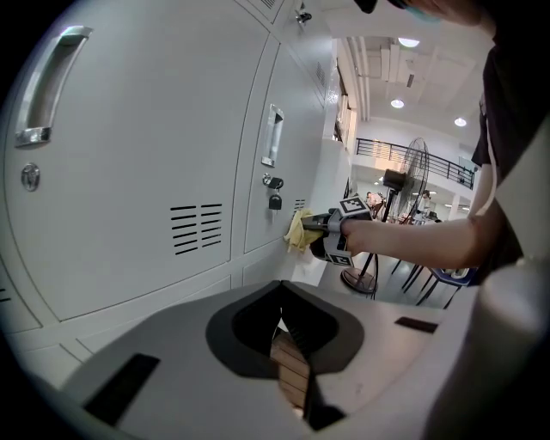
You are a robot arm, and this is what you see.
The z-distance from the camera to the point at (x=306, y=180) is 38 cm.
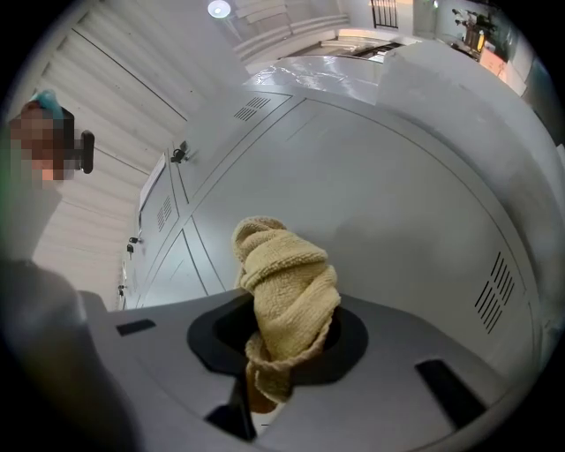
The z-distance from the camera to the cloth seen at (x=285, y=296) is 7 cm.
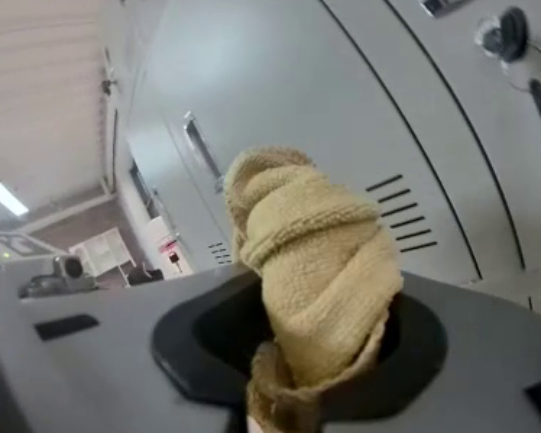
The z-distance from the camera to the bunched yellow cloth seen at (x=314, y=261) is 8 cm.
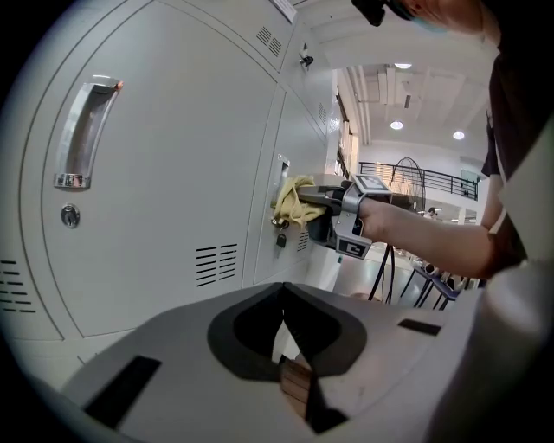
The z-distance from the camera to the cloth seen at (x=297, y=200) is 25 cm.
